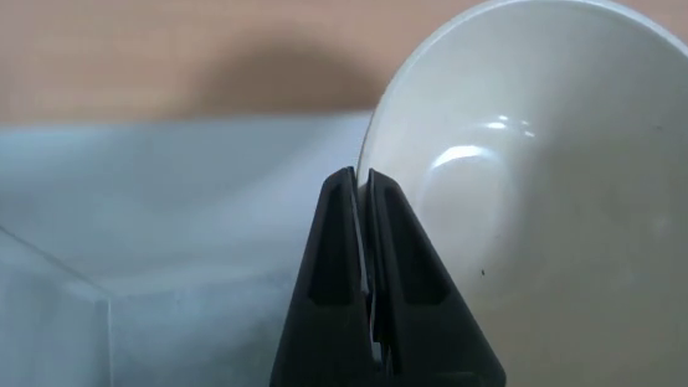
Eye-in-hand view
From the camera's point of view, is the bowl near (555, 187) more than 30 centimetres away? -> no
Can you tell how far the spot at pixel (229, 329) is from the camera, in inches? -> 33.8
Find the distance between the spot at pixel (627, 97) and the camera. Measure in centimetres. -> 15.5
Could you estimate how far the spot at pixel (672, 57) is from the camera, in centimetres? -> 14.2
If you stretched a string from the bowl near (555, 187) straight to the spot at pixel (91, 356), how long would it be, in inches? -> 29.7
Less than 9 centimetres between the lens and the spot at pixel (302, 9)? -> no
